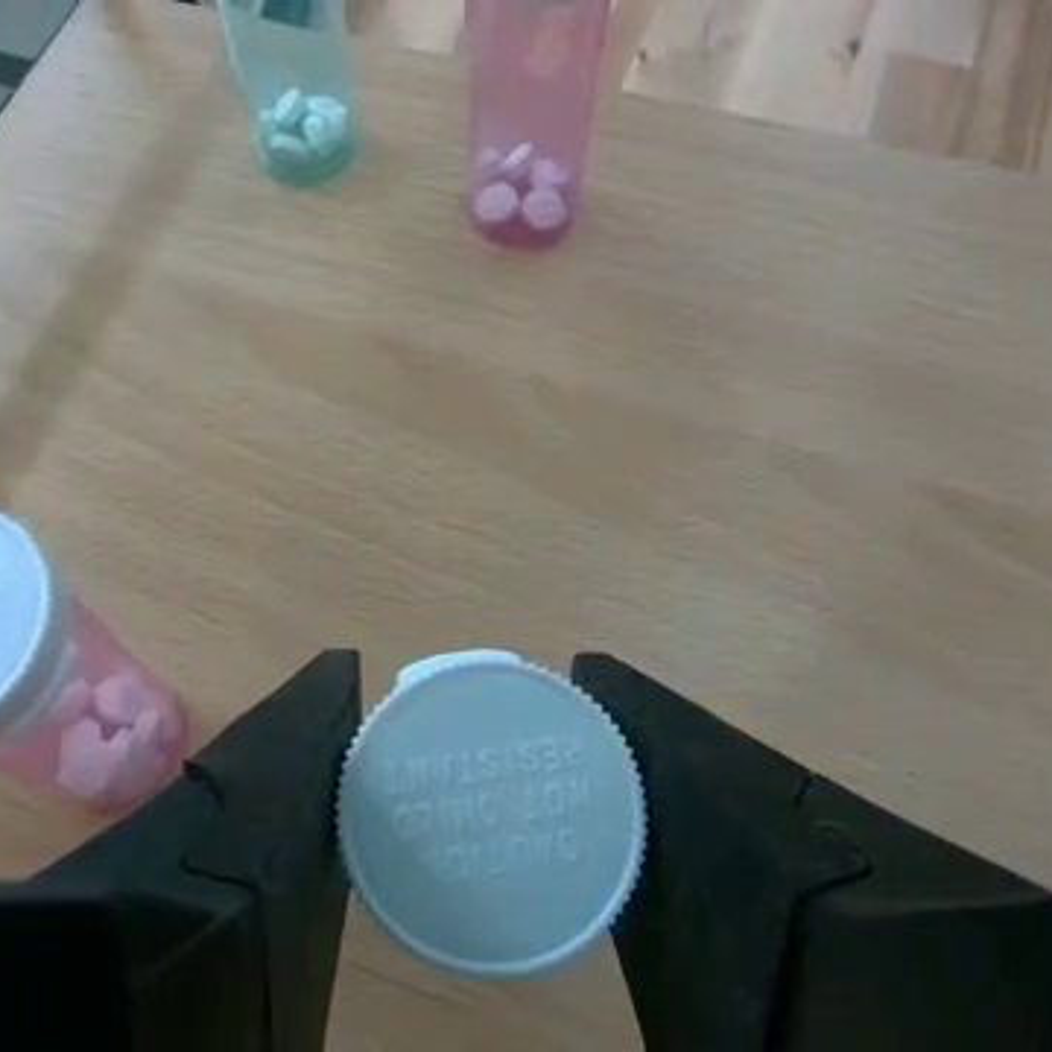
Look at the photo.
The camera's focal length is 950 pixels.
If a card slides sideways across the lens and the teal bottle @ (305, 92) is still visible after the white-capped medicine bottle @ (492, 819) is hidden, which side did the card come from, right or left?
right

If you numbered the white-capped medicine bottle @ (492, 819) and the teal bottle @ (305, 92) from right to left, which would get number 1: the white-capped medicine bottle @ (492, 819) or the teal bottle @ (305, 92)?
the white-capped medicine bottle

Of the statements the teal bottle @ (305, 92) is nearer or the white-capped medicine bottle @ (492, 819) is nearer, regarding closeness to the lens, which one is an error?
the teal bottle is nearer

